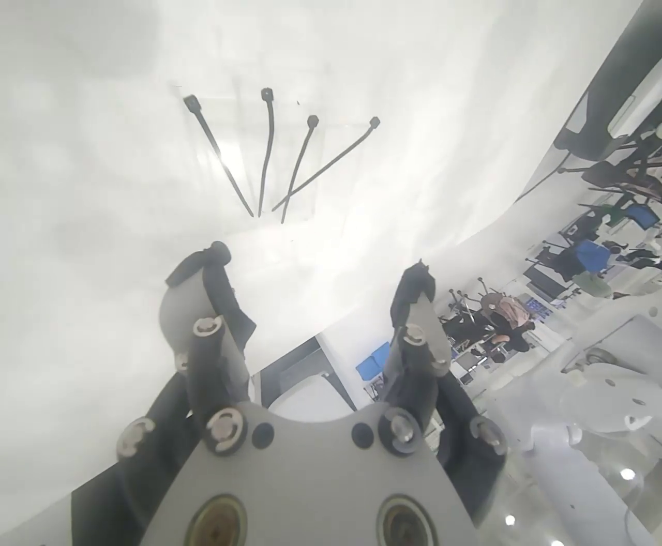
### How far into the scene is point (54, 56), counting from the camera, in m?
0.093m

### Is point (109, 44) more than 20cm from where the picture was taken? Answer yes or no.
No

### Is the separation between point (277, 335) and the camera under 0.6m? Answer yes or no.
Yes

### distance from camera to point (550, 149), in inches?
71.8in

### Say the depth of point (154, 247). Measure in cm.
16.3cm

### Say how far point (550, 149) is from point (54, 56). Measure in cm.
274.2cm

